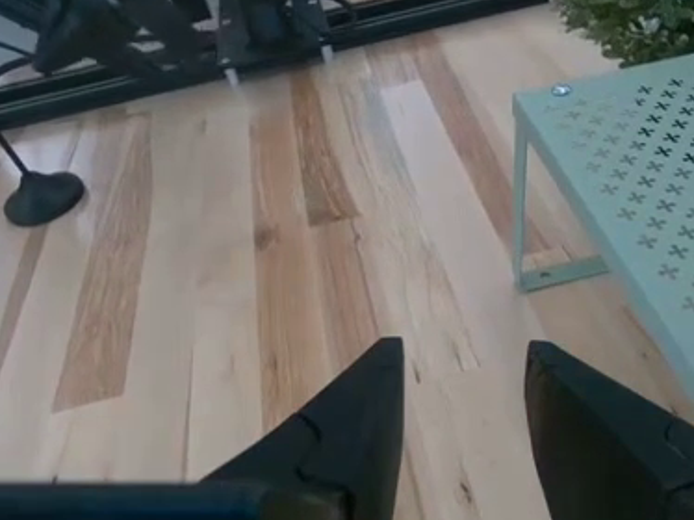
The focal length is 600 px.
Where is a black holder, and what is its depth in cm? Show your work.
Position in the image: (47, 194)
Endpoints: (8, 198), (80, 198)
Size in pixels = 80 − 8 = 72 px
Physical size ≈ 6.3 cm
Depth = focal length × physical size ÷ size in pixels = 600 × 6.3 ÷ 72 = 52.5 cm
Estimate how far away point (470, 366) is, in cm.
35.2
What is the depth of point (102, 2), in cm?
47.0
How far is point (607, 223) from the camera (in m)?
0.226
